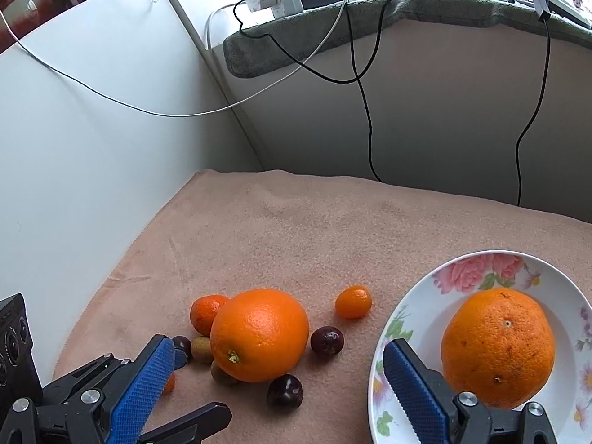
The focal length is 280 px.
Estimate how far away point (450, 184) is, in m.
0.349
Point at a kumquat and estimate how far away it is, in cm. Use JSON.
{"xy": [353, 301], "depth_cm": 19.4}
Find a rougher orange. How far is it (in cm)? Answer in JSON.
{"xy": [498, 347], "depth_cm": 9.7}
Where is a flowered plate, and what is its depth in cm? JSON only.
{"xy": [410, 313], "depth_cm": 16.1}
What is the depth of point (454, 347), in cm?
11.9
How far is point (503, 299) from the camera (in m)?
0.111
